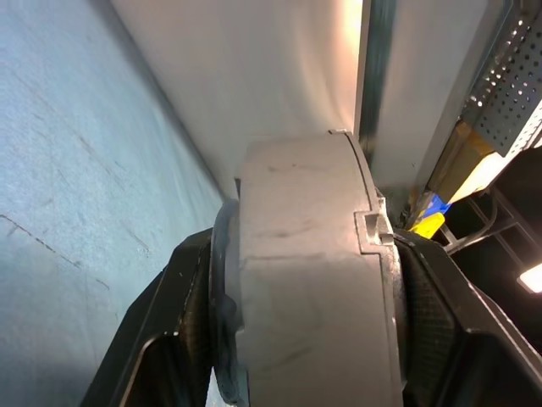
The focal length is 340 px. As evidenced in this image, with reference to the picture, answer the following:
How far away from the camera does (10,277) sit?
0.10m

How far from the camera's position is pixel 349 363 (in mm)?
62

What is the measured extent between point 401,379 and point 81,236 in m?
0.14

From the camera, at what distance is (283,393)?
0.06 m

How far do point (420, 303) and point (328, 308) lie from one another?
22 millimetres

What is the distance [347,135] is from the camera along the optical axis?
0.301ft

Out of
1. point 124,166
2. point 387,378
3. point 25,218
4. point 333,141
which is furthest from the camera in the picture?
point 124,166

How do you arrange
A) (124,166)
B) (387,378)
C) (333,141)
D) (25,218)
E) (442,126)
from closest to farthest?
(387,378), (333,141), (25,218), (124,166), (442,126)

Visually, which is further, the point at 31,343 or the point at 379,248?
the point at 31,343

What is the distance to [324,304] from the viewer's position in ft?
0.21

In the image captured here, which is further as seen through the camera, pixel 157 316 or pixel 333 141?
pixel 333 141

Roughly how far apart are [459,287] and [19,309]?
12.2 cm

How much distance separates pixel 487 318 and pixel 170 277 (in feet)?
0.21

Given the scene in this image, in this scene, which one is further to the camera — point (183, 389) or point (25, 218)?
point (25, 218)

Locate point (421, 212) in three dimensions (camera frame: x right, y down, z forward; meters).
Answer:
(0.375, 0.010, 0.834)

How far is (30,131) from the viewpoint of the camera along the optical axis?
0.474ft

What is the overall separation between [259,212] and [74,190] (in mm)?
129

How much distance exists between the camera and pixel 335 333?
63mm

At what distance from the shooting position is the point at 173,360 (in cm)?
6.1

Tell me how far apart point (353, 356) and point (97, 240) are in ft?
0.47

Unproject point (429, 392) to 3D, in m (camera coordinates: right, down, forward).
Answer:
(0.031, 0.036, 0.065)

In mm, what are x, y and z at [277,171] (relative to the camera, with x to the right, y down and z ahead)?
(1, -9, 80)

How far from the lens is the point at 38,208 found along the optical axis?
5.06 inches
